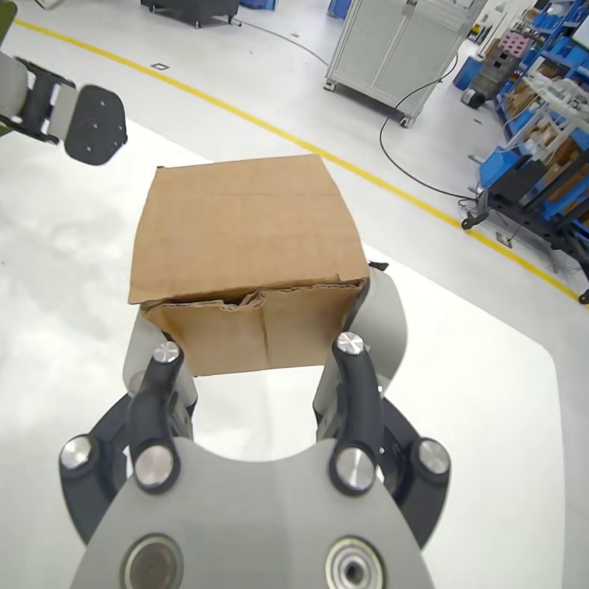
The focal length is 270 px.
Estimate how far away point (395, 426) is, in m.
0.08
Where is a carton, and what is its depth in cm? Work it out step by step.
Pixel: (247, 255)
Edges: (130, 276), (364, 255)
Size in the image = sqrt((364 - 130)^2 + (276 - 255)^2) = 235 px
True size: about 8.3 cm
Distance = focal length * true size / size in the image = 270 * 8.3 / 235 = 9.5 cm
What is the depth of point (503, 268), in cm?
165.8
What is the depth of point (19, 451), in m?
0.23
